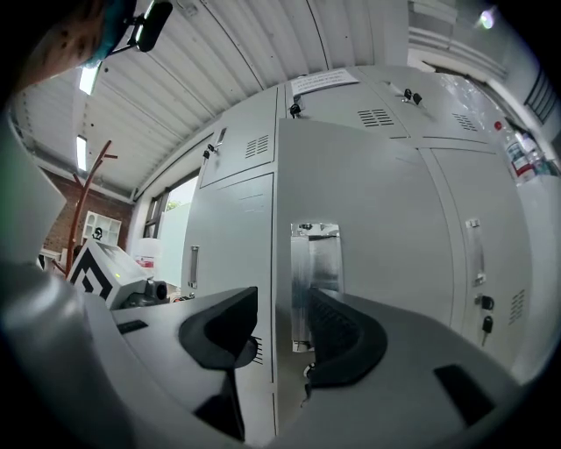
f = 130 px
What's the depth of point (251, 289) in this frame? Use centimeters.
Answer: 9.4
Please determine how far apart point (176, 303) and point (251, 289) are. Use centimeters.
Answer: 5.4
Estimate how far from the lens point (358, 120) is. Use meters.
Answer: 0.221
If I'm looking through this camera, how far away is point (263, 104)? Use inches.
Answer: 14.8
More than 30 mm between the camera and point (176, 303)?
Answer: yes
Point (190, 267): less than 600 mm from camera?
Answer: yes
